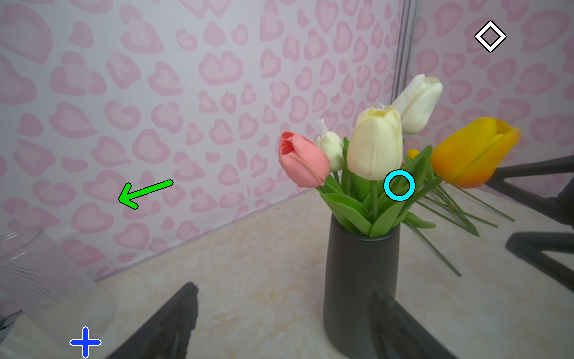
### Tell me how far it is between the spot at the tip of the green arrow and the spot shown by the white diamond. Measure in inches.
38

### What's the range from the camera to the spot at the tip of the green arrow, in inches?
18

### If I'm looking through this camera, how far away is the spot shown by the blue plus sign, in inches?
14

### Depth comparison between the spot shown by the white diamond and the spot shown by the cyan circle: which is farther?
spot shown by the white diamond

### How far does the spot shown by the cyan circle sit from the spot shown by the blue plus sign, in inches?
21

